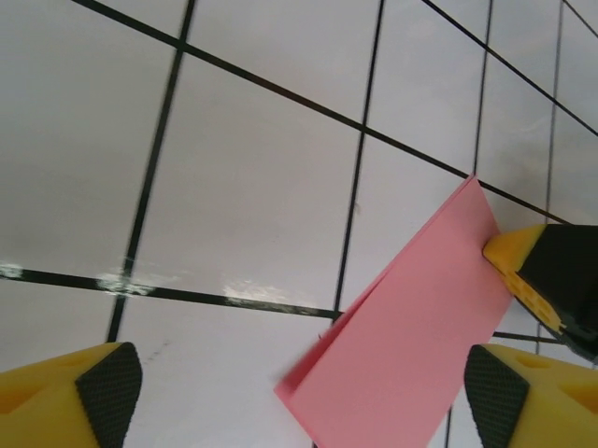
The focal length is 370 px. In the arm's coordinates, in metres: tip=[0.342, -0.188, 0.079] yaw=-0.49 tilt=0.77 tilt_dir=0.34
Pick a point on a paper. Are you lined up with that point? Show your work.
Paper: pixel (411, 327)
Where the gripper would land if lowered straight down: (208, 319)
Gap right in the image: about 0.120 m
Gap up in the image: about -0.014 m
Image right, in the arm's axes = (cos(yaw), sin(yaw)) = (cos(-0.49), sin(-0.49)) = (0.882, -0.471)
Image up, in the arm's axes = (-sin(yaw), cos(yaw)) = (0.471, 0.882)
Move = gap right * image right + gap up * image up = 0.120 * (0.882, -0.471) + (-0.014) * (0.471, 0.882) = (0.099, -0.069) m
Goal = tip + move = (0.342, -0.188) + (0.099, -0.069) = (0.441, -0.257) m
Length of the move = sqrt(0.099^2 + (-0.069)^2) = 0.121 m
Lined up (within 0.02 m)? 0.121 >= 0.02, so no
